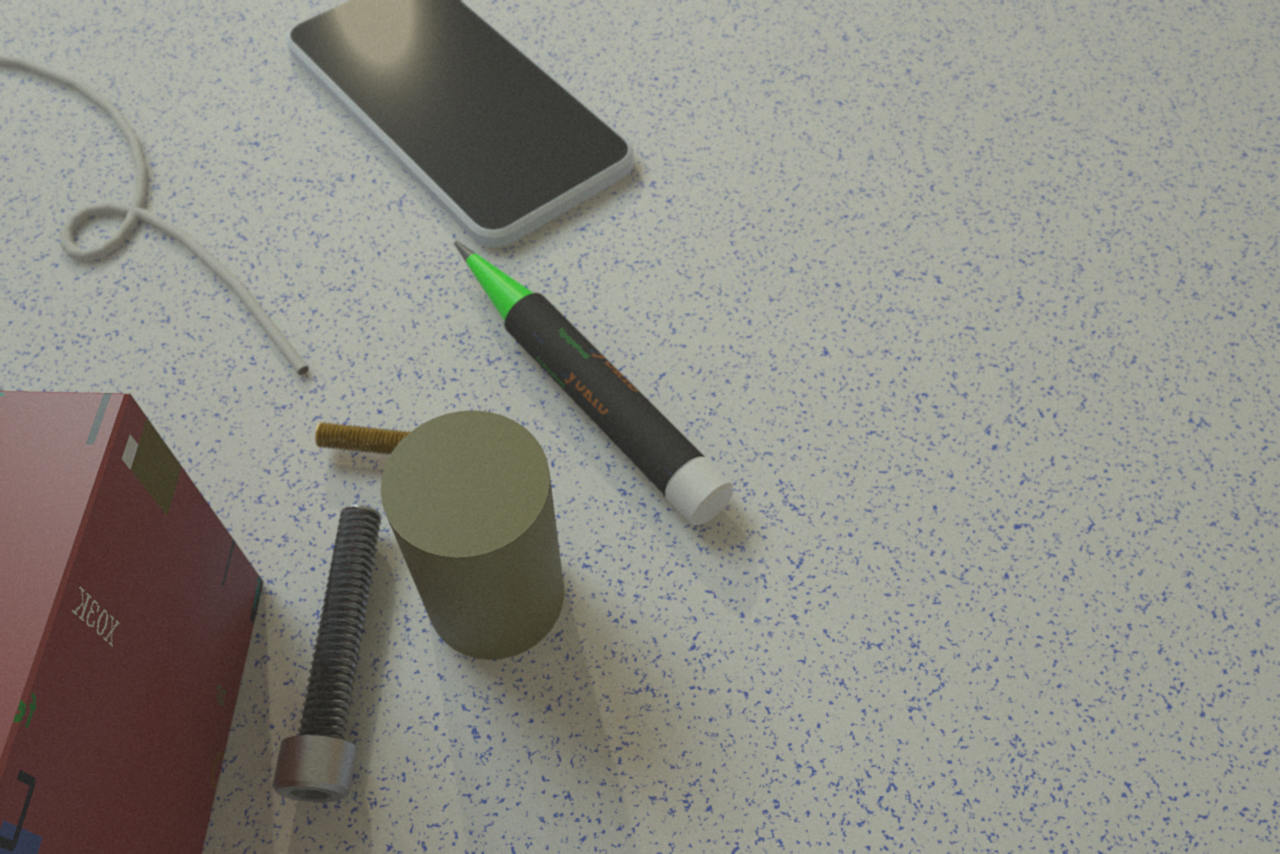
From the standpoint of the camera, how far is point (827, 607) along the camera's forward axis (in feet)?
0.971

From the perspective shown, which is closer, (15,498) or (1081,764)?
(15,498)

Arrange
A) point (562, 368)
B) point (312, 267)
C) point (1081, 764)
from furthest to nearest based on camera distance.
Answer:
point (312, 267), point (562, 368), point (1081, 764)

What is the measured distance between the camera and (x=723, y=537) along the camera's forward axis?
307 mm

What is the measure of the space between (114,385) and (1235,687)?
341 mm

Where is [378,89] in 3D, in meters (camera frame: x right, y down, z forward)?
(-0.098, -0.127, 0.397)

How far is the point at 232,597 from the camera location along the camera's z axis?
275 mm

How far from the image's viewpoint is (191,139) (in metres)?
0.394

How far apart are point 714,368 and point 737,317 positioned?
2.3 centimetres

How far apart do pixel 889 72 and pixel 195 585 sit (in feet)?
1.042

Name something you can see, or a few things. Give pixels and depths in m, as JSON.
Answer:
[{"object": "bolt", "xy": [333, 670], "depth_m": 0.271}]

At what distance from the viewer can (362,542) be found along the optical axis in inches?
11.43

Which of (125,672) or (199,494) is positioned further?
(199,494)

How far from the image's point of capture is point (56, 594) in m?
0.193

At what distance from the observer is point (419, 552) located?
0.235 metres

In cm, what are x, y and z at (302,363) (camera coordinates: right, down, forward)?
(-10.7, -2.0, 33.4)

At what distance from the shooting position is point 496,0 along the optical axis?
439mm

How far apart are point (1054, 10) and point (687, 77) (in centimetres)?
16.0
